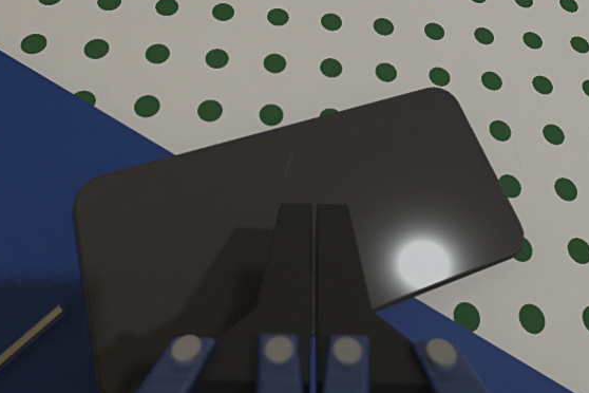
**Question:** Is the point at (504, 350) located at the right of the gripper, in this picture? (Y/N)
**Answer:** Y

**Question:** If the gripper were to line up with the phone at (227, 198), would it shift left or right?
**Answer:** left

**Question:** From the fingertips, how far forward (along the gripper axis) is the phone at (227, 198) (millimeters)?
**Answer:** 26

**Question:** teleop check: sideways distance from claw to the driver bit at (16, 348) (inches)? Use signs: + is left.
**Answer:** +4

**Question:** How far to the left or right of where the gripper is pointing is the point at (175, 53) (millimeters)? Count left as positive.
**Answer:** +61

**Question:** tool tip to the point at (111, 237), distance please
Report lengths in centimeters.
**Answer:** 7

